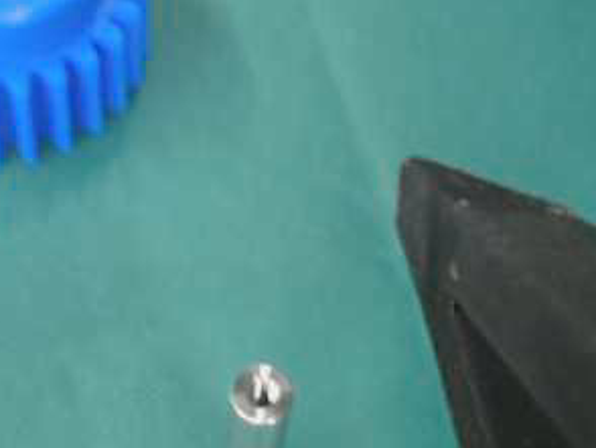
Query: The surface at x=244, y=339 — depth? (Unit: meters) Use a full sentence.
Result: The distance between the lens and the surface at x=244, y=339 is 0.307 m.
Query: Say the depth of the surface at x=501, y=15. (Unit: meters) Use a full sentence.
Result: The surface at x=501, y=15 appears at a camera distance of 0.371 m.
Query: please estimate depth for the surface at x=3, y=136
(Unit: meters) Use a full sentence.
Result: In this image, the depth of the surface at x=3, y=136 is roughly 0.324 m.
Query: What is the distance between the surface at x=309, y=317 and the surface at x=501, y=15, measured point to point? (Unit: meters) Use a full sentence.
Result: The straight-line distance between the surface at x=309, y=317 and the surface at x=501, y=15 is 0.114 m.
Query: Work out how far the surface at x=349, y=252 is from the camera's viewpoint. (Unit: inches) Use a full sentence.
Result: The depth of the surface at x=349, y=252 is 12.7 in.
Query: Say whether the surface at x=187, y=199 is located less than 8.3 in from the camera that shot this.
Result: no
